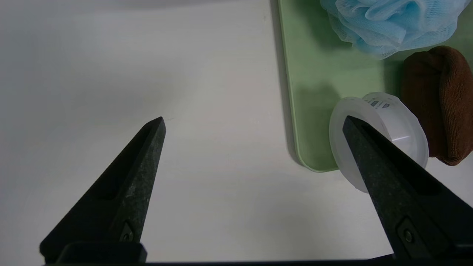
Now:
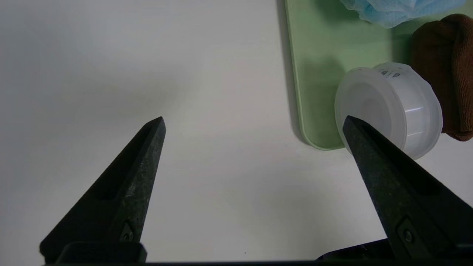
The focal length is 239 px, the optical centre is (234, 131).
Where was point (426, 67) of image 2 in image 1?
[416, 94]
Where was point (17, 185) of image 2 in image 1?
[20, 203]
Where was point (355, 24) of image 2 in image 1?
[348, 52]
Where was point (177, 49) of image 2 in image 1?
[178, 73]
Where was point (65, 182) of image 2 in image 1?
[67, 200]
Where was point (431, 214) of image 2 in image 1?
on the gripper
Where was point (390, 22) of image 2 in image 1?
[380, 54]
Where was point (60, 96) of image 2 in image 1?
[64, 117]
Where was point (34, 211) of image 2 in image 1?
[35, 229]
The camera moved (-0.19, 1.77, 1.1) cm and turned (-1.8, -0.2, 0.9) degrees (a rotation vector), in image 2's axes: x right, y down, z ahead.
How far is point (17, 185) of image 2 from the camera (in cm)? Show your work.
In image 1: (20, 203)
Lens distortion: small
Without the rotation = (20, 203) rotated by (1.8, 0.2, -0.9) degrees = (25, 198)
Disparity in y = 198 - 185 = 13 px
Pixels from centre = 198 - 131 = 67 px
Depth = (focal length * move down - pixels from centre * move ahead) / disparity = (239 * 1.77 - 67 * 1.1) / 13 = (423.03 - 73.7) / 13 = 349.33 / 13 = 26.9 cm
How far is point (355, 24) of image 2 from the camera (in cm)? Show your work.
In image 1: (348, 52)
Lens distortion: small
Without the rotation = (348, 52) rotated by (1.8, 0.2, -0.9) degrees = (349, 42)
Disparity in y = 42 - 24 = 18 px
Pixels from centre = 42 - 131 = -89 px
Depth = (focal length * move down - pixels from centre * move ahead) / disparity = (239 * 1.77 - (-89) * 1.1) / 18 = (423.03 - (-97.9)) / 18 = 520.93 / 18 = 28.9 cm
